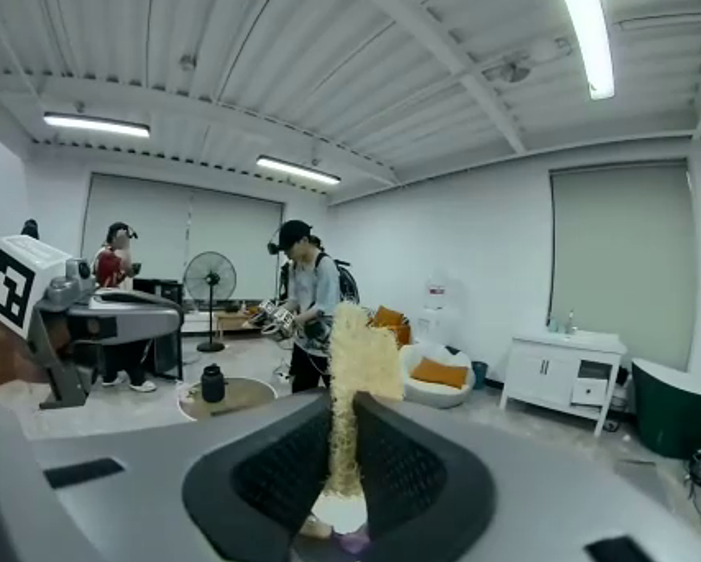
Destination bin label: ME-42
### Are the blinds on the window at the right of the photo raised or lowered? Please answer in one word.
Lowered

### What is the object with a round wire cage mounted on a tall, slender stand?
It is a pedestal fan.

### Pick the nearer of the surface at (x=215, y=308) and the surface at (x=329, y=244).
the surface at (x=215, y=308)

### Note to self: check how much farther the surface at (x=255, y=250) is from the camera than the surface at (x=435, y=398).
7.6 ft

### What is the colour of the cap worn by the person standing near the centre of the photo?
The cap is black.

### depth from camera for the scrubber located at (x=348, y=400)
0.3 ft

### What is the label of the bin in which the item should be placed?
The item should be placed in the bin labelled ME-42.

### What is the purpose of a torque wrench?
A torque wrench is used to tighten a fastener to a specified torque.

